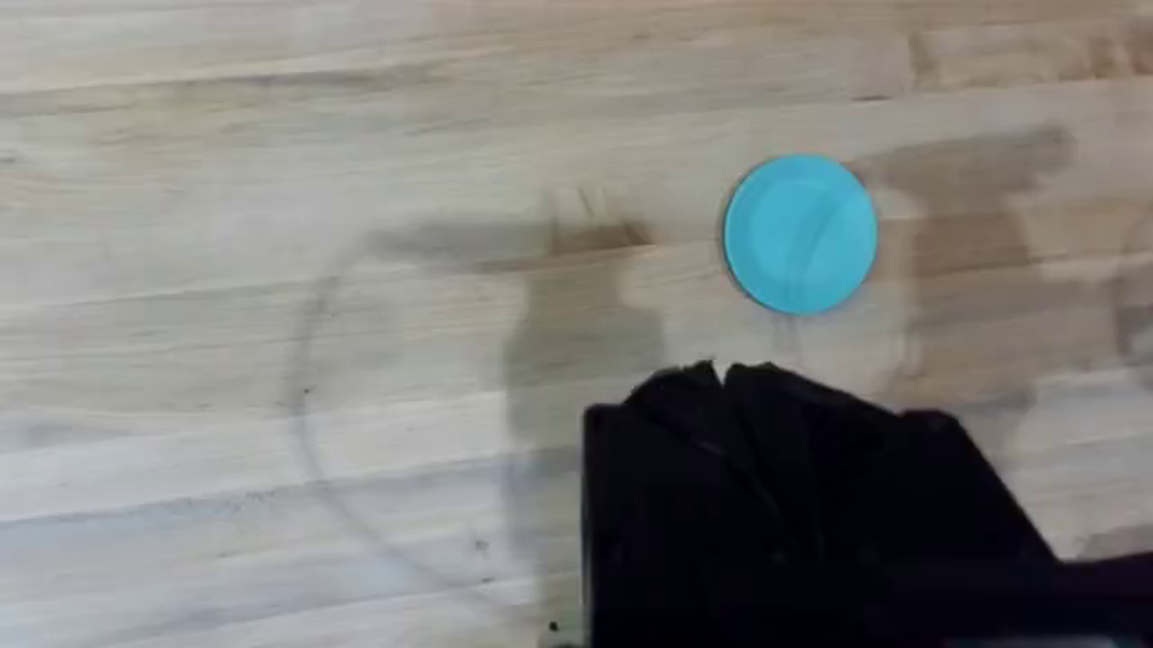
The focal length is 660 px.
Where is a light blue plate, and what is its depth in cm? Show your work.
Position in the image: (798, 218)
Edge pixels: (800, 155), (800, 314)
Size in the image = 314 - 155 = 159 px
Physical size ≈ 11.5 cm
Depth = focal length · physical size / size in the image = 660 · 11.5 / 159 = 47.7 cm
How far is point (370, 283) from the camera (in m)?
0.450
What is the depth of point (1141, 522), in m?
0.530
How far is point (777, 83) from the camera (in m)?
0.475
